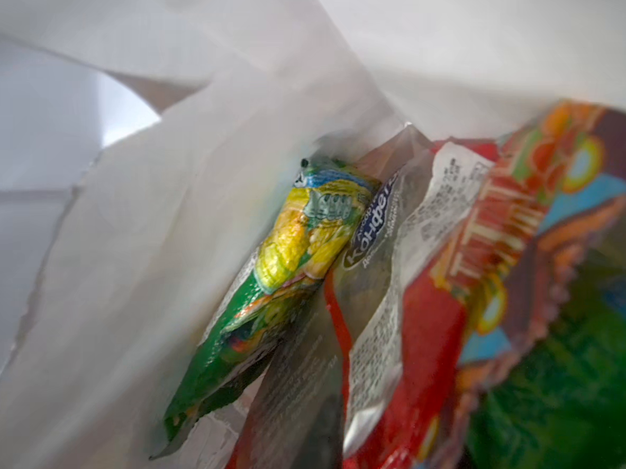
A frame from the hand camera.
Query: How do the spot at pixel (216, 316) and the spot at pixel (464, 466) compare, which is closer to the camera?
Result: Of the spot at pixel (216, 316) and the spot at pixel (464, 466), the lower depth value goes to the spot at pixel (464, 466).
Query: Say the depth of the spot at pixel (295, 443). Round it.
Result: The estimated depth of the spot at pixel (295, 443) from the camera is 0.16m.
Query: The spot at pixel (244, 274) — depth? Round it.
Result: The camera depth at the spot at pixel (244, 274) is 0.19m.
Query: If you measured from the camera, would the spot at pixel (290, 199) or the spot at pixel (334, 387) be closer?
Result: Between the spot at pixel (290, 199) and the spot at pixel (334, 387), the one that comes first in depth is the spot at pixel (334, 387).
Query: I want to know how far the spot at pixel (290, 199) is from the spot at pixel (244, 274). Round it.
Result: The Euclidean distance from the spot at pixel (290, 199) to the spot at pixel (244, 274) measures 0.04m.
